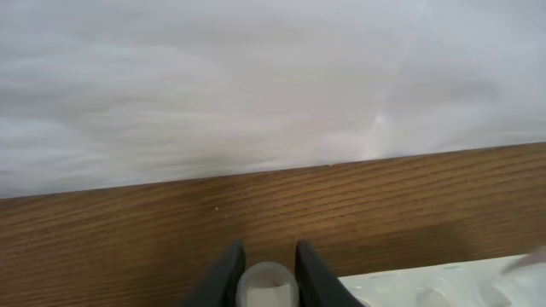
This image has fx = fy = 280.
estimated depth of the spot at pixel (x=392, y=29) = 19cm.
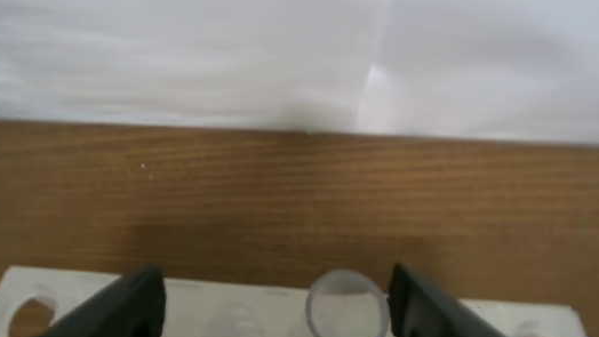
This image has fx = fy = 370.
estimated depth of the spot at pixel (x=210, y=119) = 27cm.
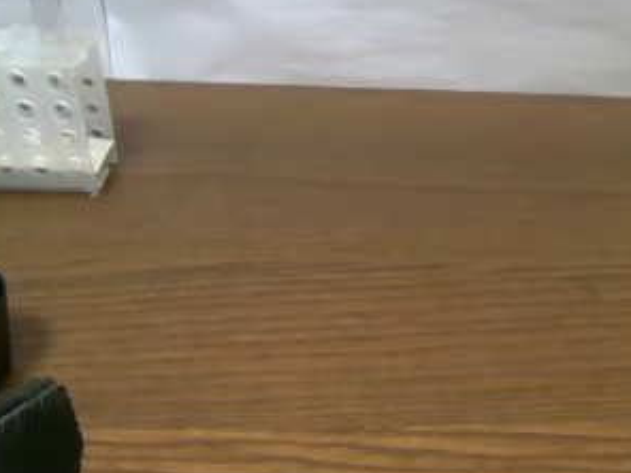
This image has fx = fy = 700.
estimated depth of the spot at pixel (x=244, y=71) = 63cm.
